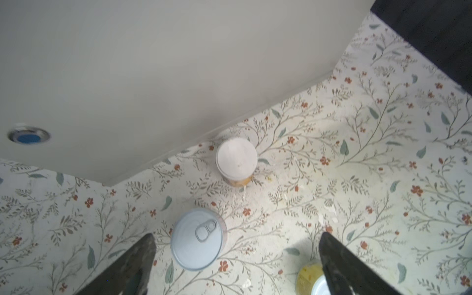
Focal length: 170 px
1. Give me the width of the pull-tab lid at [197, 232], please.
3 in
